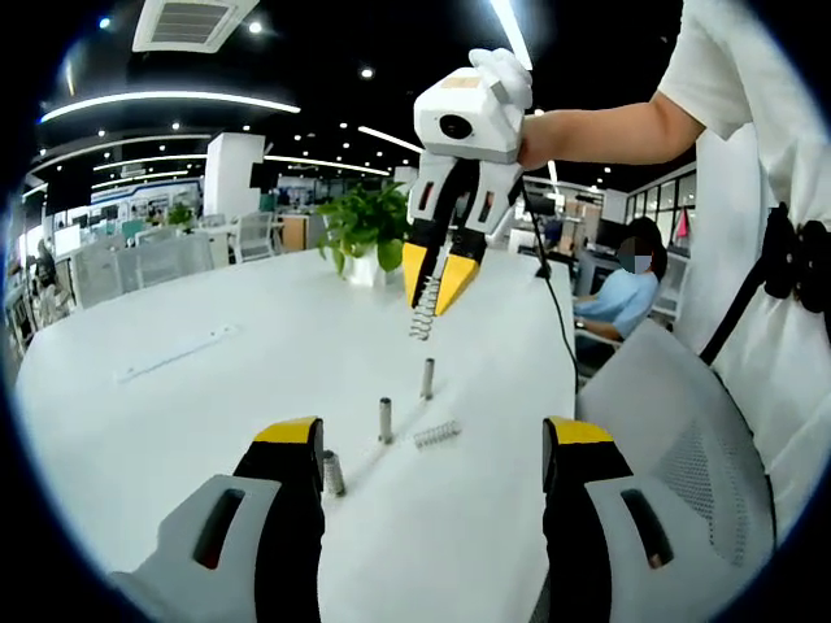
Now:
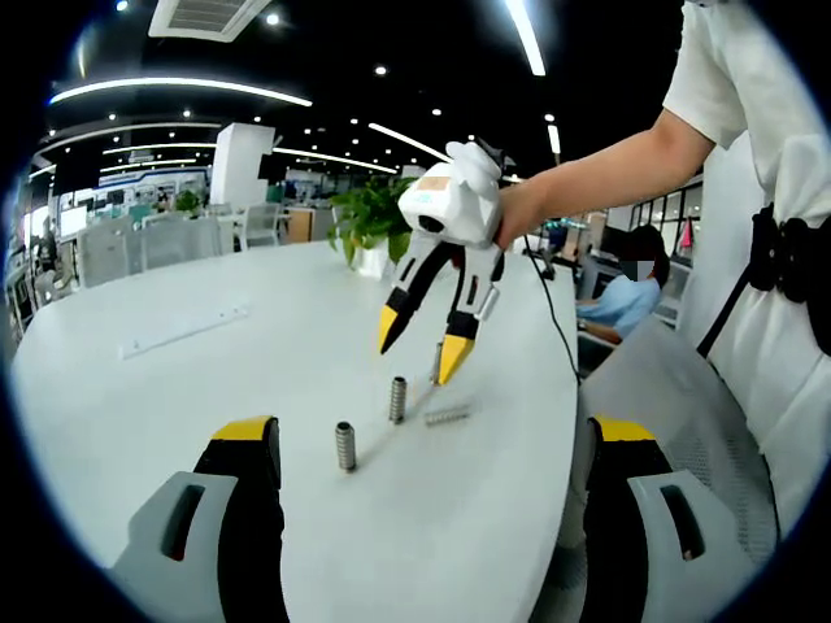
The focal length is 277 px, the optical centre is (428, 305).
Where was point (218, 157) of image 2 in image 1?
[210, 168]
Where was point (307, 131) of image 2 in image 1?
[297, 137]
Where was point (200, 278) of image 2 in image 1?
[192, 295]
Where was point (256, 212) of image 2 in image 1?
[249, 221]
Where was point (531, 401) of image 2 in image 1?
[526, 412]
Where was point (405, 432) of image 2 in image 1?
[394, 454]
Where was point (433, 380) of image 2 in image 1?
[423, 396]
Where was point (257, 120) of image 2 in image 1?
[246, 128]
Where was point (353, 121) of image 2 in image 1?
[343, 125]
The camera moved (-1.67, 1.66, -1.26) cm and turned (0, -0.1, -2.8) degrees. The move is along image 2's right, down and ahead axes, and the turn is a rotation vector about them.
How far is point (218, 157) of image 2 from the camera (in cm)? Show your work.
Same point in image 1: (210, 168)
Lens distortion: too large to triangulate
Estimated depth ≈ 356.4 cm
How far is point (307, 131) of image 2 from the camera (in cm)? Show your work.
Same point in image 1: (297, 137)
Lens distortion: too large to triangulate
Estimated depth ≈ 449.9 cm
